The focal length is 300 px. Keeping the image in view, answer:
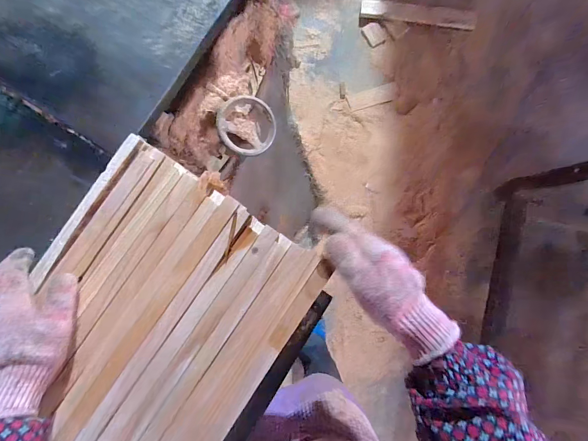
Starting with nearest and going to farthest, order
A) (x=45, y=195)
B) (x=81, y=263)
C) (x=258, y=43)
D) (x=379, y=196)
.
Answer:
(x=81, y=263) < (x=45, y=195) < (x=258, y=43) < (x=379, y=196)

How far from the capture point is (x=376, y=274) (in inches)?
10.64

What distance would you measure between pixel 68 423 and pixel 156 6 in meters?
0.547

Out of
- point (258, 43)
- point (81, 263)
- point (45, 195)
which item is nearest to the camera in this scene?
point (81, 263)

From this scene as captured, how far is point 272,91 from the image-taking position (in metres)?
0.654

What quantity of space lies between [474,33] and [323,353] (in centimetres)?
127.7

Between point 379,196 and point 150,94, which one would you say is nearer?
point 150,94

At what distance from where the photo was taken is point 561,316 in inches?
43.93

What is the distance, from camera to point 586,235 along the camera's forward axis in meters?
1.172

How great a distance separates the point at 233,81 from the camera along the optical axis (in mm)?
506

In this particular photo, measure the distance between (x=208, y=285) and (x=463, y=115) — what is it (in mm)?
1263

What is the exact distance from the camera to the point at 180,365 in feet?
1.120

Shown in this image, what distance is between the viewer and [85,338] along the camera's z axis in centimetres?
34.2

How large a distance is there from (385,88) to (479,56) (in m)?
0.372

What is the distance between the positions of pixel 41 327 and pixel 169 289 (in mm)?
127

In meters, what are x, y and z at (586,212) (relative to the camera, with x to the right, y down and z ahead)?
(1.121, -0.032, 1.164)

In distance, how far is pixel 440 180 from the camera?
3.888 feet

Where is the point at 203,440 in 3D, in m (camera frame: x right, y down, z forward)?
(-0.100, 0.241, 0.334)

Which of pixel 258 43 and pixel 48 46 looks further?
pixel 258 43

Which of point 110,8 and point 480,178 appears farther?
point 480,178

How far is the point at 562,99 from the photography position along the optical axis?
1185 millimetres

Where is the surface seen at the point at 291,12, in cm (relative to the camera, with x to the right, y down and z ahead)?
(-1.0, -82.0, 120.0)

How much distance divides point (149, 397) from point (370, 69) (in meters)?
1.256
